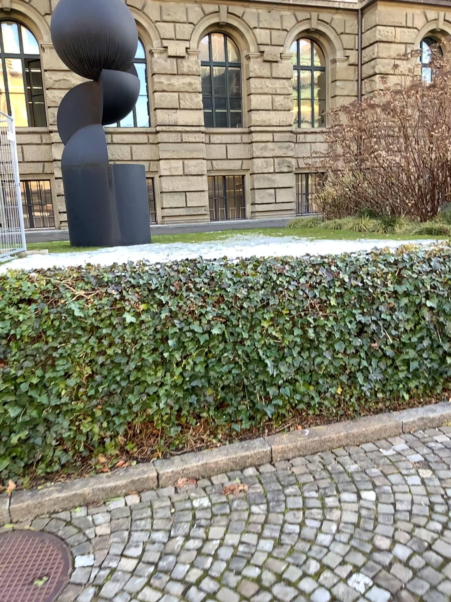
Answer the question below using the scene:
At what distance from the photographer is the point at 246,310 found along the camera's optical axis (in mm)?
3342

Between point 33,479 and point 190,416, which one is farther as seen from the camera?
point 190,416

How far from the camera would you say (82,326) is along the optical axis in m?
2.97

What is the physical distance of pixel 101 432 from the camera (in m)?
3.06

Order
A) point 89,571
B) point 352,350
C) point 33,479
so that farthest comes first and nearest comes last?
1. point 352,350
2. point 33,479
3. point 89,571

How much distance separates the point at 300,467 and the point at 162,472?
0.85m

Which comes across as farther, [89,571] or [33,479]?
[33,479]

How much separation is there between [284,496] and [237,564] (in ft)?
1.88

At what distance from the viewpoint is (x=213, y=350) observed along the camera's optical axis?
3.25 meters

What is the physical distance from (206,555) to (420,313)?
2388 millimetres

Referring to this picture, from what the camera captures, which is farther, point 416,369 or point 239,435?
point 416,369

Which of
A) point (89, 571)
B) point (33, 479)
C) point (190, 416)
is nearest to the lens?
point (89, 571)

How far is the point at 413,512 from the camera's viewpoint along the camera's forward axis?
102 inches

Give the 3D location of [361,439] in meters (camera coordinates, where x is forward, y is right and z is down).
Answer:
(3.35, 0.92, 0.98)

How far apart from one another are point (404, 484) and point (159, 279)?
191 centimetres

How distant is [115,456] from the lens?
3102mm

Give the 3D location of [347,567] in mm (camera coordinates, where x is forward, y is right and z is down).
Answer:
(2244, 555, 1226)

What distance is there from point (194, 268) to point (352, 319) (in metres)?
1.20

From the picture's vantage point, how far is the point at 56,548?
247 centimetres

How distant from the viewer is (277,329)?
3404 mm

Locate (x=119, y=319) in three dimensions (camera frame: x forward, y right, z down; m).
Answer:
(3.04, -0.64, 0.16)

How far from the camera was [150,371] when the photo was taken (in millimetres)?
3111

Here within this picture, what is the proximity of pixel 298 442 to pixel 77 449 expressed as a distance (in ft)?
4.61
